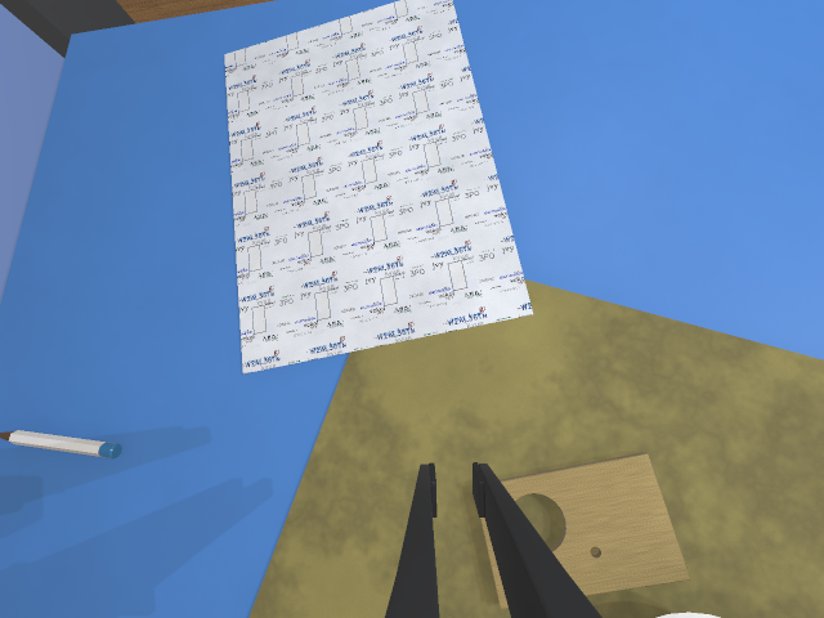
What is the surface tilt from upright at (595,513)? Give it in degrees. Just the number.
90
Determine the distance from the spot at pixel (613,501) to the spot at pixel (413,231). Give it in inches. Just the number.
8
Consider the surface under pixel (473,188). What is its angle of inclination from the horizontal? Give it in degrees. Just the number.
0
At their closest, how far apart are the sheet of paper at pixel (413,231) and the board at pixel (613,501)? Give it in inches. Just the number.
4
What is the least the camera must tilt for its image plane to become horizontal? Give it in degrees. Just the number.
18
